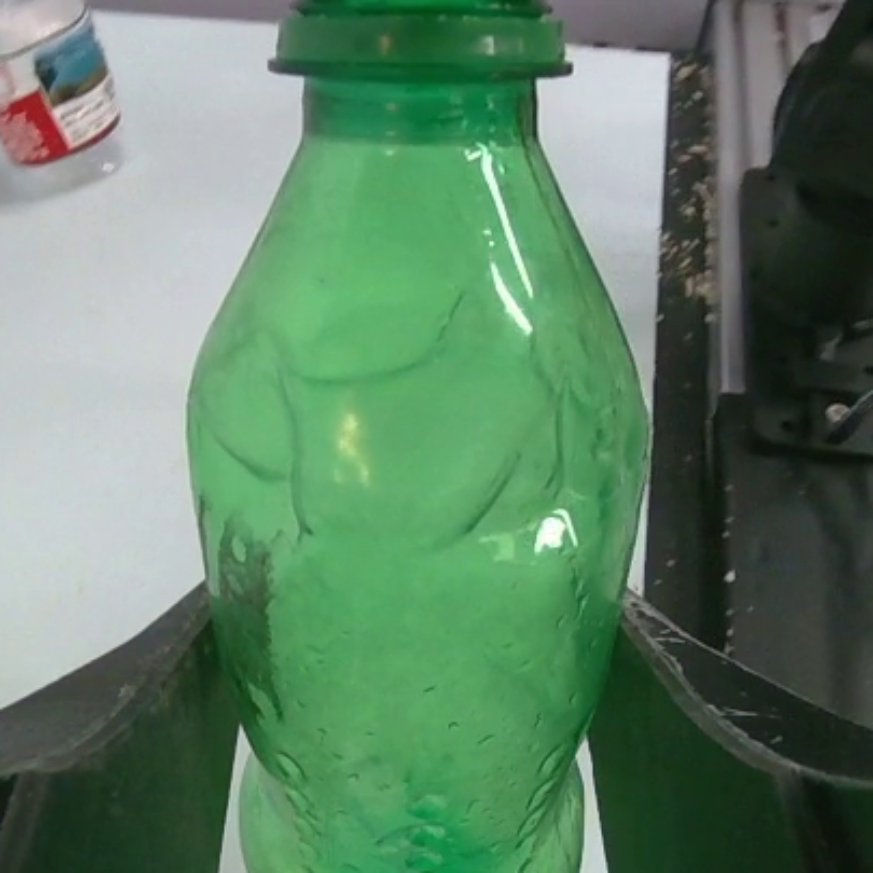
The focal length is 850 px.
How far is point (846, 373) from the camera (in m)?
0.387
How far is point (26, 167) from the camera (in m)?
0.477
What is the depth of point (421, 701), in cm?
10.6
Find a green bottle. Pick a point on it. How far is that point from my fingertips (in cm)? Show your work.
Where the fingertips would meet: pixel (417, 589), depth ≈ 14.9 cm
Green bottle: pixel (417, 408), depth ≈ 9.4 cm
Forward = object depth − fingertip depth = 9.4 − 14.9 = -5.5 cm
Right of the fingertips ≈ 0.1 cm
Down from the fingertips ≈ -2.7 cm
Straight-line distance = √(forward² + right² + down²) = √((-5.5)² + 0.1² + (-2.7)²) = 6.1 cm
